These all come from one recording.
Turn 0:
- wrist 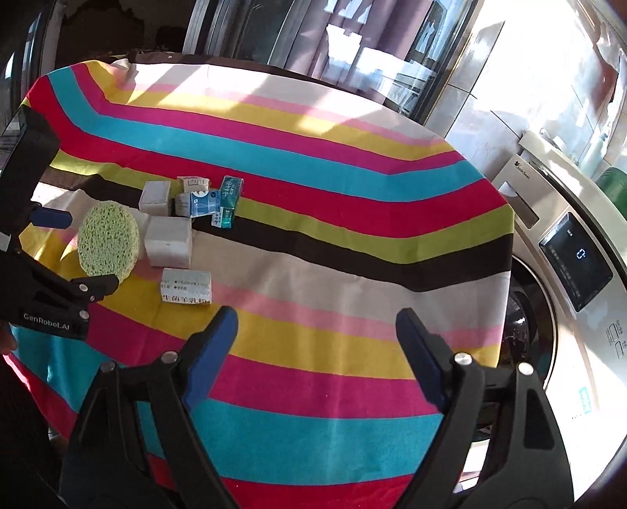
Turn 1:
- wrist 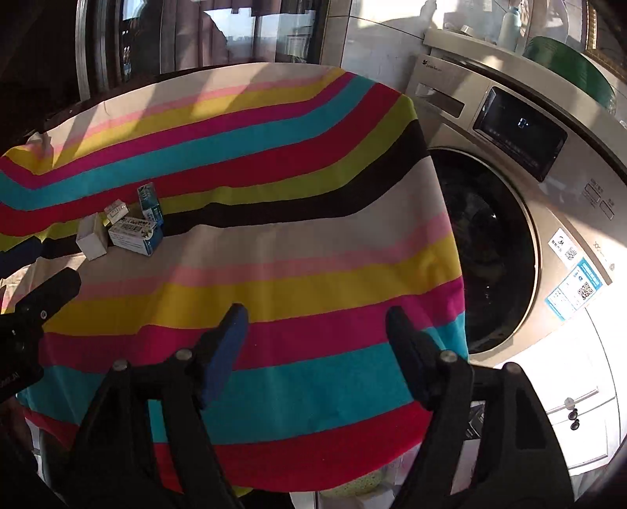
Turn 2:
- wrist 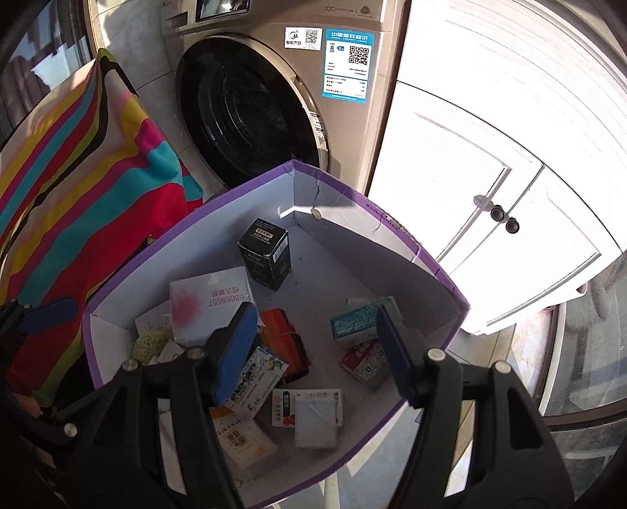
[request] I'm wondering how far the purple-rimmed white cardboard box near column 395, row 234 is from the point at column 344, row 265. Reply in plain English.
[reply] Estimated: 99 mm.
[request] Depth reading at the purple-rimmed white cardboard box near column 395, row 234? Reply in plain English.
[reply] Looks like 219 mm.
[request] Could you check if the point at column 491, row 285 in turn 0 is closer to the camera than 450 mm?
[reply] yes
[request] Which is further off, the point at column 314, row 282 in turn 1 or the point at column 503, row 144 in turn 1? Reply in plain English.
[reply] The farther one is the point at column 503, row 144 in turn 1.
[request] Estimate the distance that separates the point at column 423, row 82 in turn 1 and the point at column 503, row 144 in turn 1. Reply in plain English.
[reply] 236 mm
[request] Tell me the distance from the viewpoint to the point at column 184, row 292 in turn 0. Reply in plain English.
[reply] The point at column 184, row 292 in turn 0 sits about 181 mm away.
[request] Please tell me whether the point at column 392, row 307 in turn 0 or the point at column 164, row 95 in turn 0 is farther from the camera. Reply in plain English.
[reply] The point at column 164, row 95 in turn 0, by depth.
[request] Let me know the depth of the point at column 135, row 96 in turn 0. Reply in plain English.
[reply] 317 mm or so.
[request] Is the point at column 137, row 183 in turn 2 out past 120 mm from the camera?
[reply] yes
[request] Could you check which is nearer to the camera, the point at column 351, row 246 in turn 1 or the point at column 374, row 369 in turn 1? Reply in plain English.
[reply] The point at column 374, row 369 in turn 1 is nearer the lens.
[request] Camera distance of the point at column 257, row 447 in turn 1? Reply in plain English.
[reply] That's 129 mm.
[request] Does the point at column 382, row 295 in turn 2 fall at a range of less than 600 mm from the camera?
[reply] yes
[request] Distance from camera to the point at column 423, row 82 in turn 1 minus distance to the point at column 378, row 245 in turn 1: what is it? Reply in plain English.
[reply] Roughly 149 mm.
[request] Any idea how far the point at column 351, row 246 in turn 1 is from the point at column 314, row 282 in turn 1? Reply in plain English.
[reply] Estimated: 66 mm.
